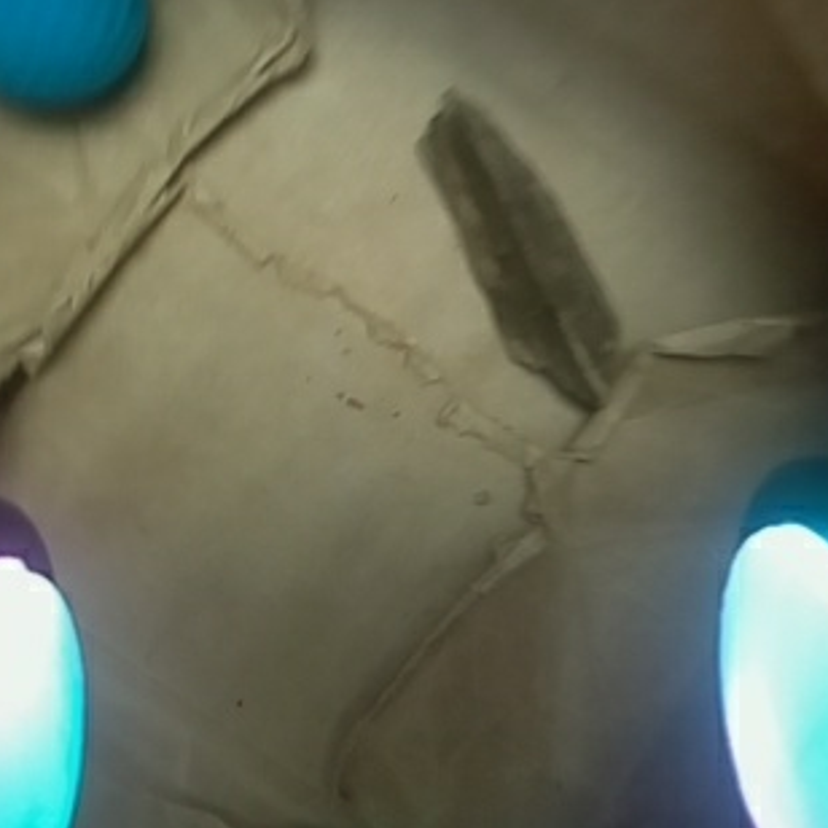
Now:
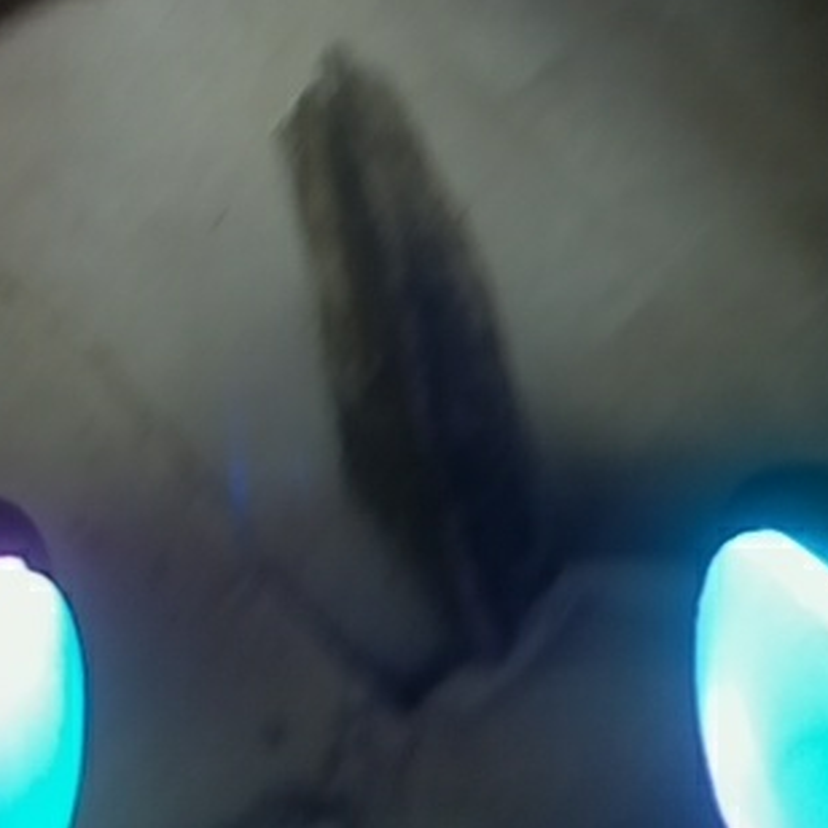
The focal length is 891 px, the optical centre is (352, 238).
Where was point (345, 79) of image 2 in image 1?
[457, 105]
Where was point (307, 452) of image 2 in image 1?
[470, 320]
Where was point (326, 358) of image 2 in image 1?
[470, 263]
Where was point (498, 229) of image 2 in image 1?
[551, 171]
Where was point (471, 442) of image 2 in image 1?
[564, 286]
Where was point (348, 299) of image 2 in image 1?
[476, 226]
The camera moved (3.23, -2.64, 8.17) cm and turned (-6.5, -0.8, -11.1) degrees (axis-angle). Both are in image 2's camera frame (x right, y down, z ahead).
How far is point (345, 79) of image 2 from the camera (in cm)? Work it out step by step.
In image 1: (457, 105)
Lens distortion: small
With the camera's turn undone = (457, 105) rotated by (6.5, 0.8, 11.1) degrees = (506, 24)
Shift in x = 506 - 345 = 161 px
Pixels from centre = 506 - 352 = 154 px
Depth = (focal length * move right - pixels from centre * move ahead) / shift = (891 * 3.23 - 154 * 8.17) / 161 = (2877.93 - 1258.18) / 161 = 1619.75 / 161 = 10.1 cm
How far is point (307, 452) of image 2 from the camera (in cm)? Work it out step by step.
In image 1: (470, 320)
Lens distortion: small
With the camera's turn undone = (470, 320) rotated by (6.5, 0.8, 11.1) degrees = (474, 242)
Shift in y = 242 - 452 = -210 px
Pixels from centre = 242 - 238 = 4 px
Depth = (focal length * move down - pixels from centre * move ahead) / shift = (891 * (-2.64) - 4 * 8.17) / (-210) = (-2352.24 - 32.68) / (-210) = -2384.92 / (-210) = 11.4 cm
